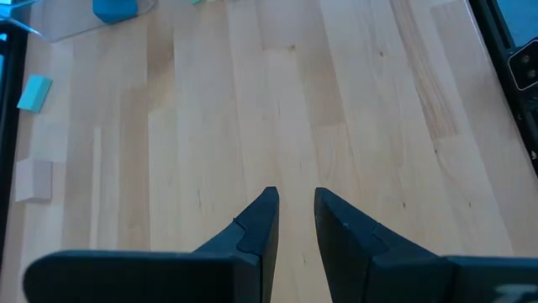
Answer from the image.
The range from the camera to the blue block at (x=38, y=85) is 17in.
